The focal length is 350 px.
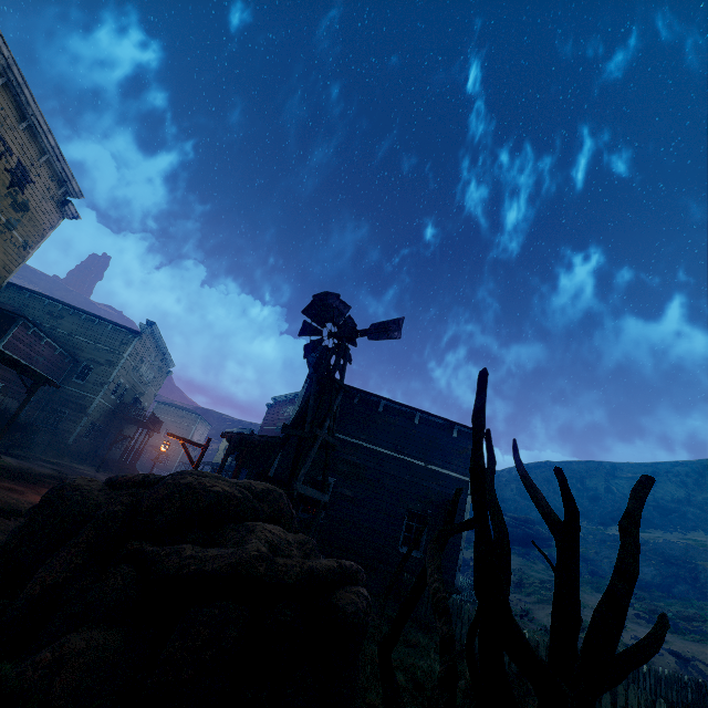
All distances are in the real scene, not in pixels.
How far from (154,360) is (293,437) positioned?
1158 inches

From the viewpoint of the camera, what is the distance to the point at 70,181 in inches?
693

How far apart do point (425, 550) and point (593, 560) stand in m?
40.6

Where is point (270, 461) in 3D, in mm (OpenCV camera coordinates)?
(-2142, 2766, 9078)

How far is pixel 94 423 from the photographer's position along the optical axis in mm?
30125

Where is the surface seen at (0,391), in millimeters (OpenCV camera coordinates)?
(-22044, 2311, 22078)

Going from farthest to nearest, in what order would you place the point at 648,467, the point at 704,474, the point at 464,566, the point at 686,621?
the point at 648,467 → the point at 704,474 → the point at 464,566 → the point at 686,621

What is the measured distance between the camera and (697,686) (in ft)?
33.4

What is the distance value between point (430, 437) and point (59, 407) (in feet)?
95.2

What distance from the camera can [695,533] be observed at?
1812 inches

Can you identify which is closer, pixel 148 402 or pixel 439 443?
pixel 439 443

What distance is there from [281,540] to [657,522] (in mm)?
68432

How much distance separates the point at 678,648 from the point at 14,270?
40.2m

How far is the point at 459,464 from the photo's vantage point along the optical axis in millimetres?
15016

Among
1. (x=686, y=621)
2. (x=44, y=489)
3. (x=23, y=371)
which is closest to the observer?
(x=44, y=489)

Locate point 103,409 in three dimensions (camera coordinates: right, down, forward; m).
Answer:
(-21.42, 4.78, 30.27)

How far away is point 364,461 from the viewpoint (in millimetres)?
14477

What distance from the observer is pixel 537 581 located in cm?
3269

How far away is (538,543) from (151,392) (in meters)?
50.8

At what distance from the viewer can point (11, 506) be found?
8.55m

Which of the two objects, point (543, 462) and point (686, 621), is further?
point (543, 462)

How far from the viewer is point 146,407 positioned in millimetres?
41062

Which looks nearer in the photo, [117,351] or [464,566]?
[117,351]
